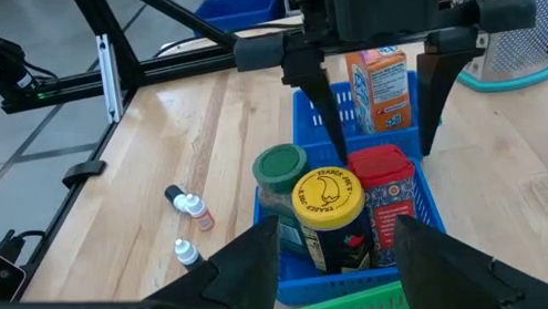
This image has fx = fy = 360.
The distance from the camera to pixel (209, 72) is 684 millimeters.
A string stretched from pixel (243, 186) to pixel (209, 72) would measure 327 millimeters.
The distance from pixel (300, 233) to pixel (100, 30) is 537 millimeters.
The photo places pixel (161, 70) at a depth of 699 millimeters.
